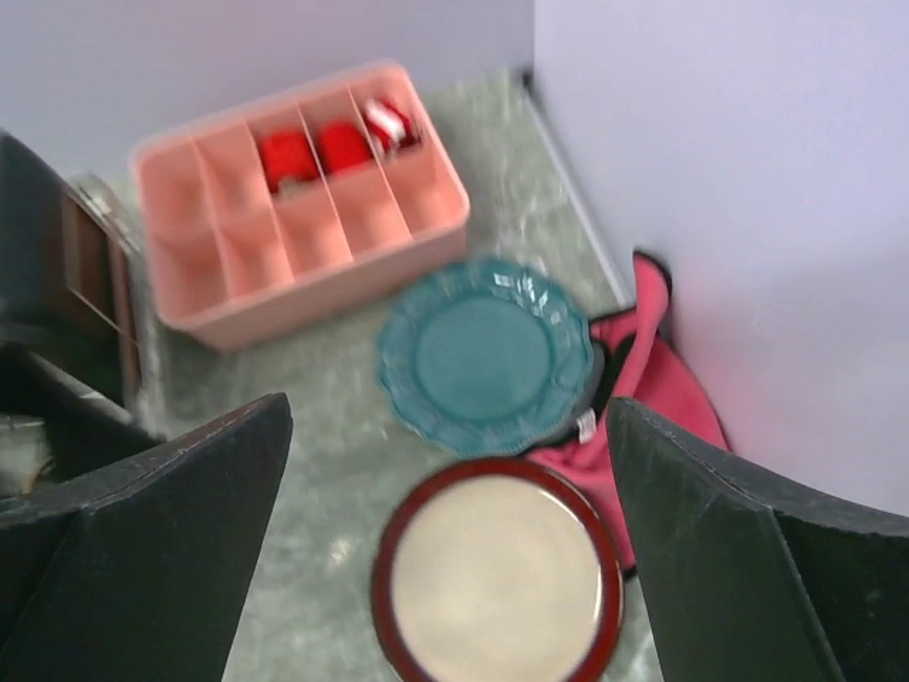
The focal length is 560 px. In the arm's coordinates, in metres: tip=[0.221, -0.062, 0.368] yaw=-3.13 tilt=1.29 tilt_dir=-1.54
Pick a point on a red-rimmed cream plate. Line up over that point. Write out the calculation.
Red-rimmed cream plate: at (497, 576)
Going straight down, the gripper lands at: (499, 530)
Offset right in the picture ≈ -0.002 m
Offset up in the picture ≈ -0.036 m
Picture right, in the arm's axes = (cos(yaw), sin(yaw)) = (cos(-3.13), sin(-3.13)) = (-1.000, -0.012)
Picture up, in the arm's axes = (-sin(yaw), cos(yaw)) = (0.012, -1.000)
Move = offset right * picture right + offset up * picture up = -0.002 * (-1.000, -0.012) + (-0.036) * (0.012, -1.000) = (0.002, 0.036) m
New position = tip + move = (0.221, -0.062) + (0.002, 0.036) = (0.223, -0.026) m
Length of the move = sqrt(0.002^2 + 0.036^2) = 0.036 m
Lined up before the move (within 0.02 m)? 0.036 >= 0.02, so no
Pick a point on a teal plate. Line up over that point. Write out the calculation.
Teal plate: at (485, 347)
Going straight down, the gripper lands at: (499, 530)
Offset right in the picture ≈ -0.011 m
Offset up in the picture ≈ 0.172 m
Picture right, in the arm's axes = (cos(yaw), sin(yaw)) = (cos(-3.13), sin(-3.13)) = (-1.000, -0.012)
Picture up, in the arm's axes = (-sin(yaw), cos(yaw)) = (0.012, -1.000)
Move = offset right * picture right + offset up * picture up = -0.011 * (-1.000, -0.012) + 0.172 * (0.012, -1.000) = (0.013, -0.172) m
New position = tip + move = (0.221, -0.062) + (0.013, -0.172) = (0.234, -0.234) m
Length of the move = sqrt(0.013^2 + (-0.172)^2) = 0.172 m
Lined up before the move (within 0.02 m)? 0.172 >= 0.02, so no
